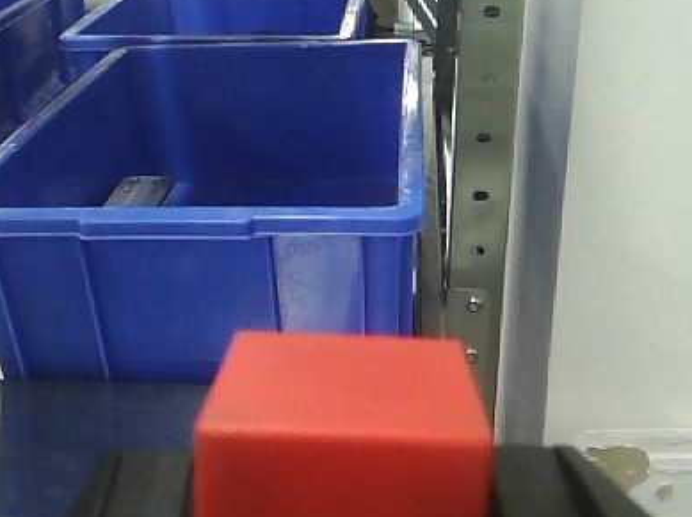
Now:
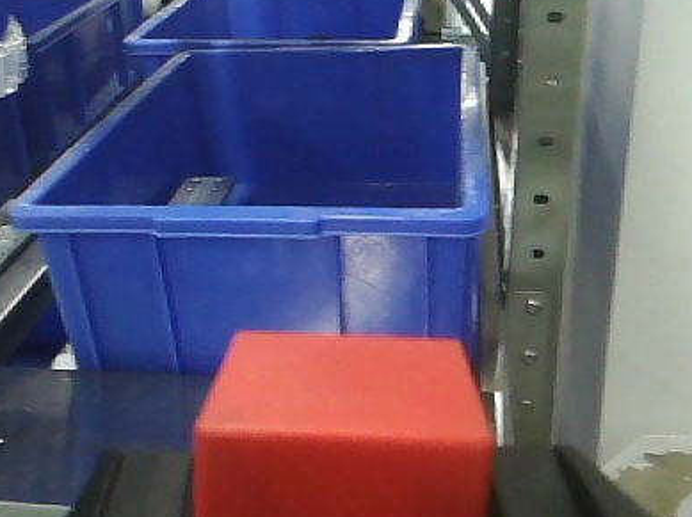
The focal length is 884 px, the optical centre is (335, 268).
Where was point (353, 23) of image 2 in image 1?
[298, 19]
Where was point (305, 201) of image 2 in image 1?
[248, 200]
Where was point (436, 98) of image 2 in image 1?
[379, 94]
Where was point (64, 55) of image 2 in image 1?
[0, 52]
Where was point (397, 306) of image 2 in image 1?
[333, 307]
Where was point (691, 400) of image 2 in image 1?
[633, 395]
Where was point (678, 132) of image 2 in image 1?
[616, 127]
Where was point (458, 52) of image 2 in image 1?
[401, 47]
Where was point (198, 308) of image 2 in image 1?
[129, 313]
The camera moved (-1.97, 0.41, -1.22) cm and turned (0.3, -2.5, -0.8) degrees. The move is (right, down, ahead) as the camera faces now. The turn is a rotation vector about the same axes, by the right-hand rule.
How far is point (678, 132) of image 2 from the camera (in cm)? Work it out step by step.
Match in image 1: (616, 127)
Lens distortion: small
Corrected for the turn = (616, 127) rotated by (-0.3, 2.5, 0.8) degrees = (661, 134)
Disparity in x = 661 - 678 = -17 px
Pixels from centre = 661 - 335 = 326 px
Depth = (focal length · move right - pixels from centre · move ahead) / disparity = (884 · (-1.97) - 326 · (-1.22)) / (-17) = (-1741.48 - (-397.72)) / (-17) = -1343.76 / (-17) = 79.0 cm
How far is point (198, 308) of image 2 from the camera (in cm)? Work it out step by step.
Match in image 1: (129, 313)
Lens distortion: small
Corrected for the turn = (129, 313) rotated by (-0.3, 2.5, 0.8) degrees = (169, 315)
Disparity in x = 169 - 198 = -29 px
Pixels from centre = 169 - 335 = -166 px
Depth = (focal length · move right - pixels from centre · move ahead) / disparity = (884 · (-1.97) - (-166) · (-1.22)) / (-29) = (-1741.48 - 202.52) / (-29) = -1944 / (-29) = 67.0 cm
